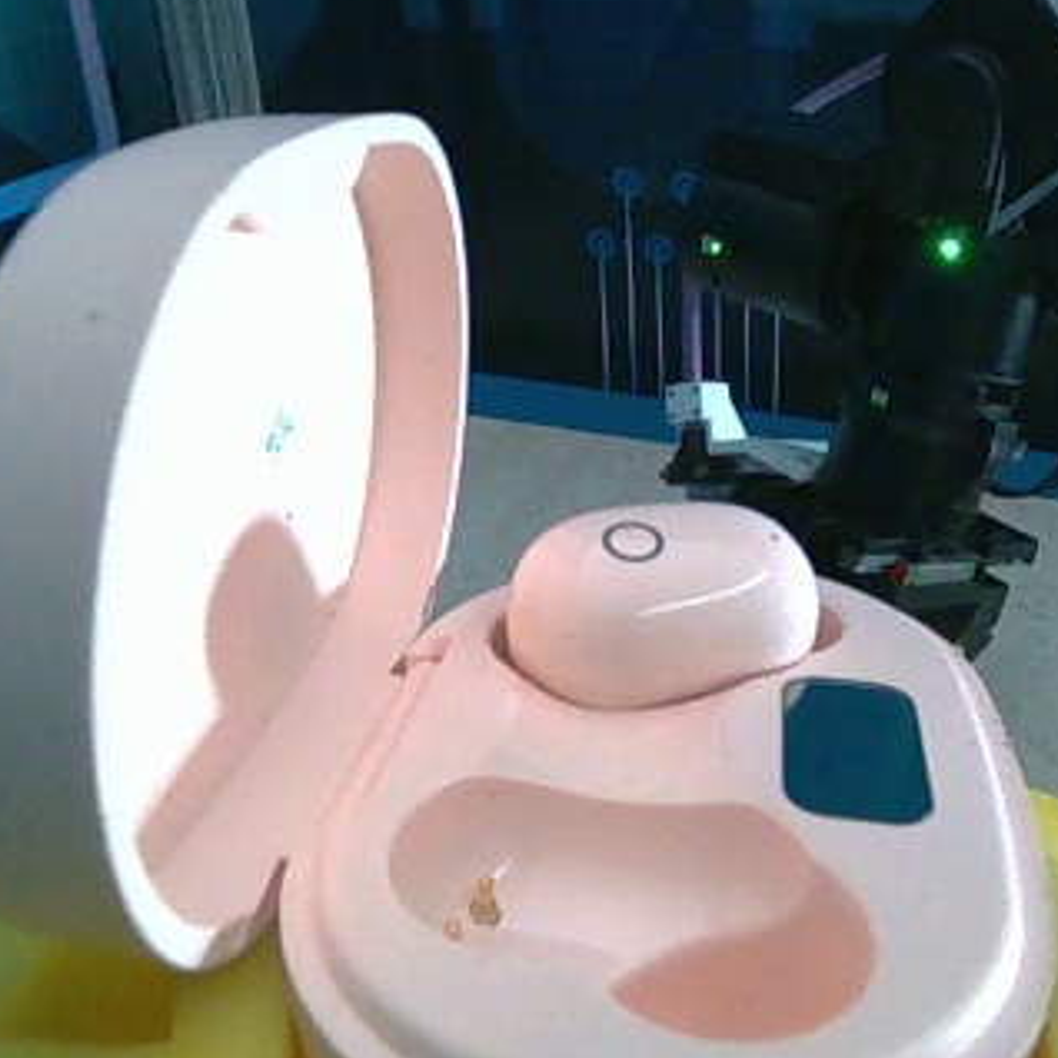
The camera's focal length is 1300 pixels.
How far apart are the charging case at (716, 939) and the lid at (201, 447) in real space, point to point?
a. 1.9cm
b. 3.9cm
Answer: b
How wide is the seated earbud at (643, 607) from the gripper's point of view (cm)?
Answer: 2.1cm
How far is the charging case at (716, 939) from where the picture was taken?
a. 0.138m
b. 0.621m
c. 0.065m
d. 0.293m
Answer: c
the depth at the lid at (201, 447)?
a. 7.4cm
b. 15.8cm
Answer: a
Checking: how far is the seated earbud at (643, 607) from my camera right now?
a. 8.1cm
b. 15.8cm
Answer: a
